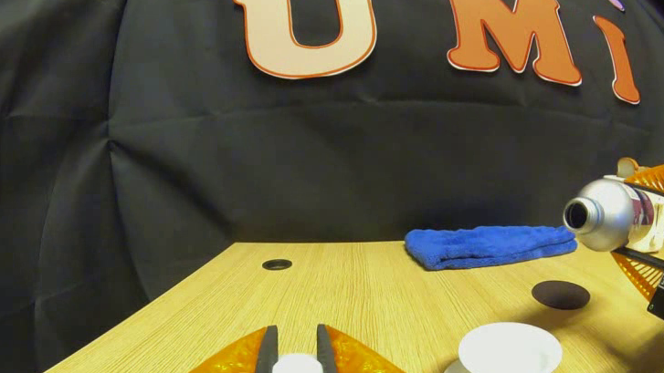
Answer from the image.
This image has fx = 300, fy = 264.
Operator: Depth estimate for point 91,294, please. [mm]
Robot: 431 millimetres.
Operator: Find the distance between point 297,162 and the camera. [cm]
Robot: 59 centimetres.
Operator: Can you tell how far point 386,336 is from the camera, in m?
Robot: 0.28 metres.
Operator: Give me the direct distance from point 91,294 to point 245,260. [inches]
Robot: 15 inches.
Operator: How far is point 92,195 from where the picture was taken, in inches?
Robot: 18 inches.
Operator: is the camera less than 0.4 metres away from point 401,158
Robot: No.
